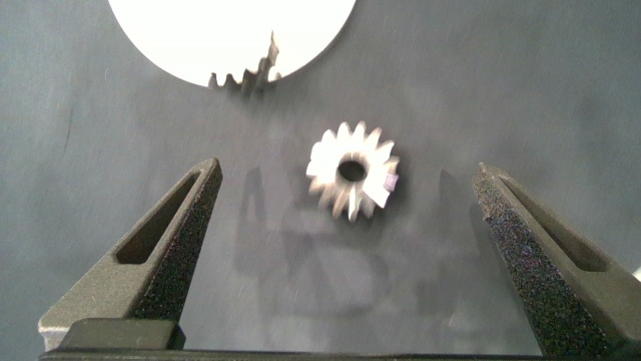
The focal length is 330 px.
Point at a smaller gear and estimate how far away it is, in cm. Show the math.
Pixel: (353, 182)
Edge pixels: (310, 159), (394, 182)
Size in the image = √((394 - 310)² + (182 - 159)²) = 87 px
Real size ≈ 4.2 cm
Depth = focal length × real size / size in the image = 330 × 4.2 / 87 = 15.9 cm
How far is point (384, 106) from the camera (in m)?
0.176
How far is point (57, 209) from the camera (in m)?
0.183
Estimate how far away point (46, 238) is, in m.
0.184
